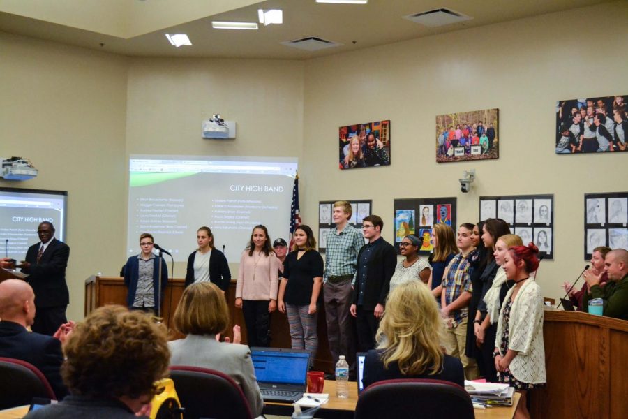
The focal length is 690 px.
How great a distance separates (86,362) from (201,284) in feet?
4.90

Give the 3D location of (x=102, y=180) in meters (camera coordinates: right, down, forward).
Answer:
(-3.02, -0.41, 9.81)

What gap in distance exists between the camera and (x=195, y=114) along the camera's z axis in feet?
32.8

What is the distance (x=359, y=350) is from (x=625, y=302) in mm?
2913

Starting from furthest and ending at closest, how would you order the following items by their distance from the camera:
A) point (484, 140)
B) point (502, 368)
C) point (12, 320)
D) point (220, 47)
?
point (220, 47), point (484, 140), point (502, 368), point (12, 320)

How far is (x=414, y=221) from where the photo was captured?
336 inches

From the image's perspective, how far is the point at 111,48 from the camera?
9727mm

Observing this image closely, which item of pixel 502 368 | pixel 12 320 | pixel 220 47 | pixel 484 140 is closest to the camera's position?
pixel 12 320

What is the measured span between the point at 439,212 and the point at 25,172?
524 centimetres

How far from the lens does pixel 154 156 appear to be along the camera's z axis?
9953mm

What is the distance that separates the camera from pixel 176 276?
977 centimetres

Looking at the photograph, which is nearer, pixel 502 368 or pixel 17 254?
pixel 502 368

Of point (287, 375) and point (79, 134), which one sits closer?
point (287, 375)

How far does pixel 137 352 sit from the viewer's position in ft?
5.33

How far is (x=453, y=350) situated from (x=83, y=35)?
6516 millimetres

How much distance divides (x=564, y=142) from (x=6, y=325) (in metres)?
6.06

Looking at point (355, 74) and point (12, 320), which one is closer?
point (12, 320)

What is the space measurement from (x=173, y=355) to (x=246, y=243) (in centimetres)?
679

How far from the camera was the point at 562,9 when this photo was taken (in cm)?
748

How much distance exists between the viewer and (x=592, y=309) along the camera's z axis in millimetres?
4680

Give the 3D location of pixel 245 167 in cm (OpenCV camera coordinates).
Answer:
(-98, -60, 983)

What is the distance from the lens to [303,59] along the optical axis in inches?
390

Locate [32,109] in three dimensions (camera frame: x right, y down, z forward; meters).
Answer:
(-3.78, -1.34, 9.23)
